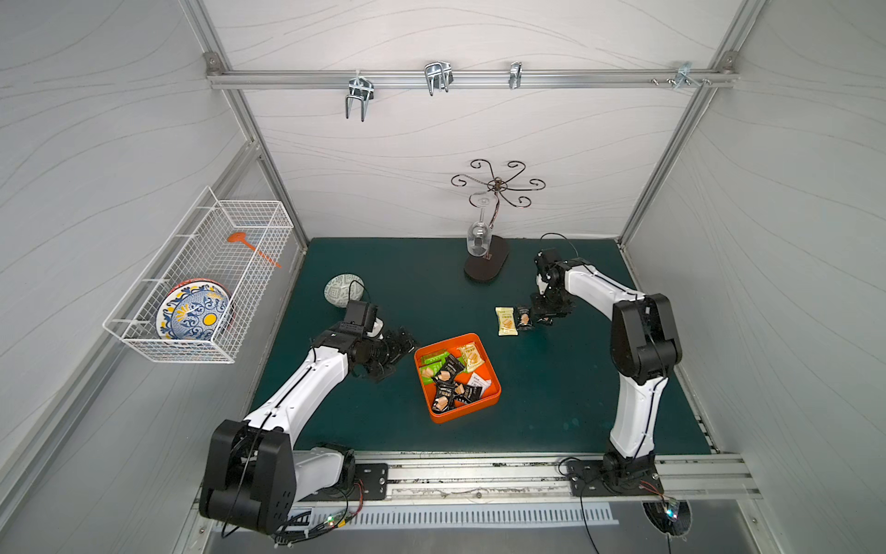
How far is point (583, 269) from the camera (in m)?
0.708
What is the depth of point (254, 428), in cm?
43.2
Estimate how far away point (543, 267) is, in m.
0.851
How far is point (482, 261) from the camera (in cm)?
115.8
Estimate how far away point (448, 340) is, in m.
0.913
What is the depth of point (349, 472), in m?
0.665
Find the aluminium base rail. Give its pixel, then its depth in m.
(414, 481), 0.761 m
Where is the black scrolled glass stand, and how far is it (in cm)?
(483, 268), 115.3 cm
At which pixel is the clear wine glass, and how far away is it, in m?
(480, 236), 0.966 m
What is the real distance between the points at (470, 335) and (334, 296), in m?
0.451
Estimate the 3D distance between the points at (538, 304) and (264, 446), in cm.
69.1
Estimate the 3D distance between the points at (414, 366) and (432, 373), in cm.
5.1
